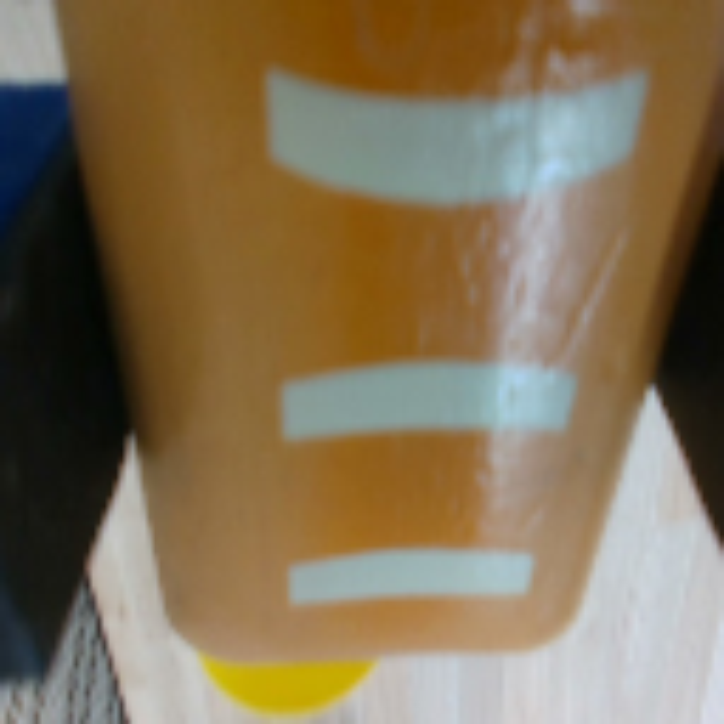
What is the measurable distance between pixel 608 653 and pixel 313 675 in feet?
0.782

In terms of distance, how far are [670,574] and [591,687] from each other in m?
0.095

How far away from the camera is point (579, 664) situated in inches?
20.69

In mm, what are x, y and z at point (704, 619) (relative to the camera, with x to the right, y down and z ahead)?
(252, 143, 522)

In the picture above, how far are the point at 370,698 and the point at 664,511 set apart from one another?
0.744 feet

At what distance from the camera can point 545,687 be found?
0.531 m

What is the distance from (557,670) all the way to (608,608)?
0.180 ft

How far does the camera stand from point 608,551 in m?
0.479

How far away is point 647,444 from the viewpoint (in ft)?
1.452

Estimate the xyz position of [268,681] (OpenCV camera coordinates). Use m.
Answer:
(-0.054, 0.137, 0.400)

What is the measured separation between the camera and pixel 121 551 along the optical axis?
420mm

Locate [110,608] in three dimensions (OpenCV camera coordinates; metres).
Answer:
(-0.157, 0.115, 0.437)

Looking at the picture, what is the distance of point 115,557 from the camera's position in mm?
421

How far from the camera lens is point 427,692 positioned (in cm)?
51.6

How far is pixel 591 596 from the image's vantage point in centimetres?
49.7

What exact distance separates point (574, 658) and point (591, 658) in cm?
1.4

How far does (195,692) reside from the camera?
1.574 ft
